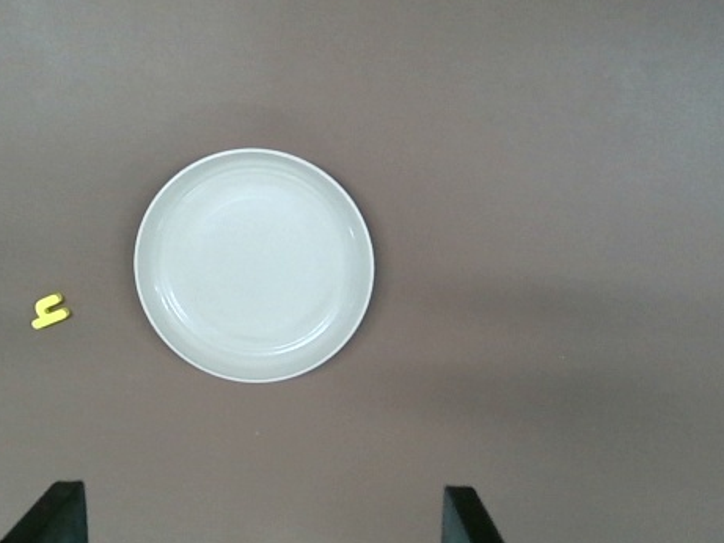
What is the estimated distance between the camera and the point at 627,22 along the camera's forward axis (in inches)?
19.75

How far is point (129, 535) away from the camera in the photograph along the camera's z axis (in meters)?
0.572

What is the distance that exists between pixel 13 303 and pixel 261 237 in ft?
0.762

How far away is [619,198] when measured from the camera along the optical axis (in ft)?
1.741

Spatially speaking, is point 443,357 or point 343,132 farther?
point 443,357

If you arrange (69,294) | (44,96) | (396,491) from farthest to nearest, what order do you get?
(396,491)
(69,294)
(44,96)

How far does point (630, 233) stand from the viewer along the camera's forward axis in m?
0.538

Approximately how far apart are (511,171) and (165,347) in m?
0.337

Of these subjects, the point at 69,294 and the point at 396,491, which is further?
the point at 396,491

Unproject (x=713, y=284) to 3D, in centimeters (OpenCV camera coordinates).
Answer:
(30.4, 1.2, 55.2)

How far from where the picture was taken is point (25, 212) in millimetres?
500

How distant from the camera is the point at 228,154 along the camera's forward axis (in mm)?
476

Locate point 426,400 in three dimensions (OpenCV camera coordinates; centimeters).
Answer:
(5.8, 11.8, 55.9)

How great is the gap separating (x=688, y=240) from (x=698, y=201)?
0.111ft

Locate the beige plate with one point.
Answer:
(255,262)

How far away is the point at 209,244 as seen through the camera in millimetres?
510

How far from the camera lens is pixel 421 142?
0.510m

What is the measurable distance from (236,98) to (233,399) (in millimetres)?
266
